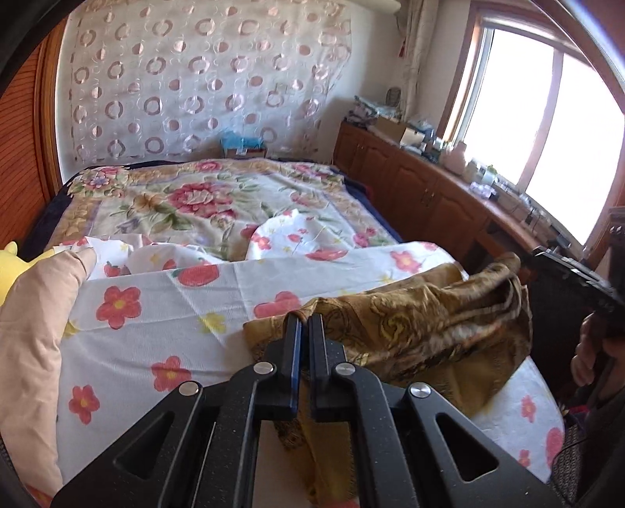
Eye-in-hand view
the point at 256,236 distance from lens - 0.67m.
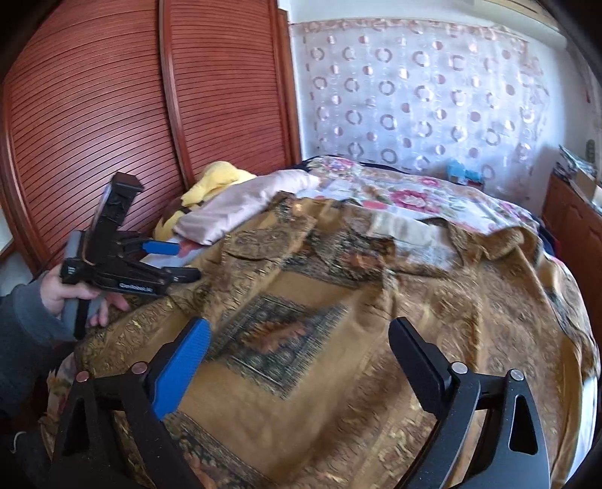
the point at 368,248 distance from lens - 0.25m.
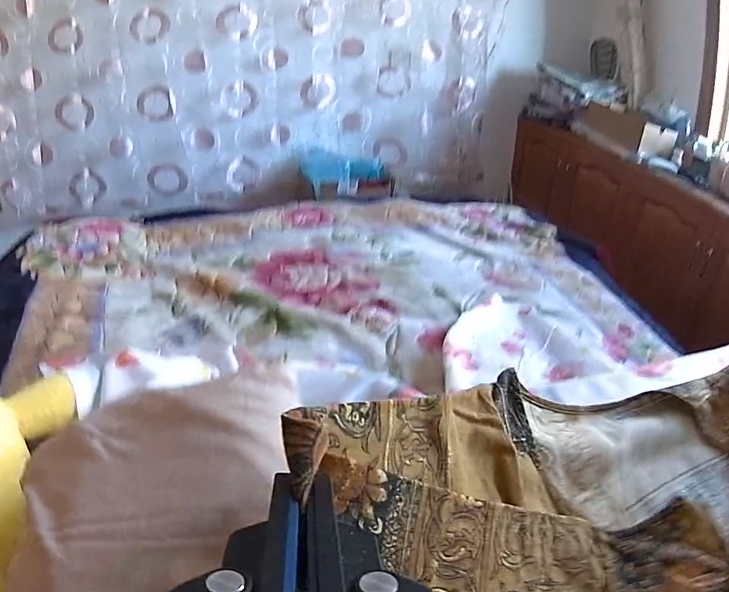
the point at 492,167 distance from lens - 2.10m.
